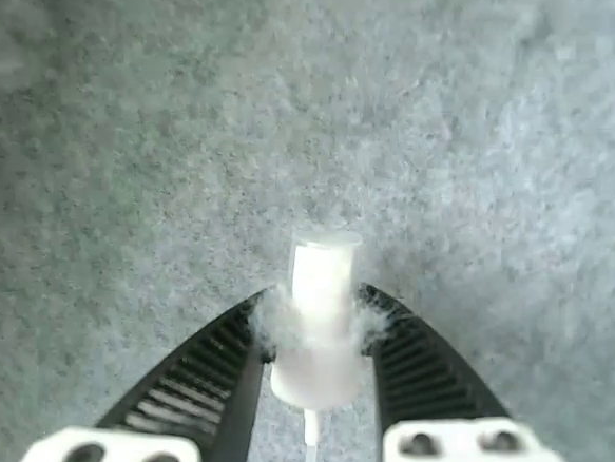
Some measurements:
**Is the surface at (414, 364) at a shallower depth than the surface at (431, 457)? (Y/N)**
N.

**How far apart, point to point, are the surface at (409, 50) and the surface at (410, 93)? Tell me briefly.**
Somewhere around 11 millimetres.

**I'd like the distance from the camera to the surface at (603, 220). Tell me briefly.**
About 130 millimetres from the camera.

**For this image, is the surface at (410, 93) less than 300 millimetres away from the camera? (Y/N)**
Y.

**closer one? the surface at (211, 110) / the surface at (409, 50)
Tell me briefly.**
It's the surface at (409, 50).

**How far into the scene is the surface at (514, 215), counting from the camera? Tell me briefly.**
Around 135 millimetres.

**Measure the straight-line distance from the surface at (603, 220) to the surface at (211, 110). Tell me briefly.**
It comes to 117 millimetres.

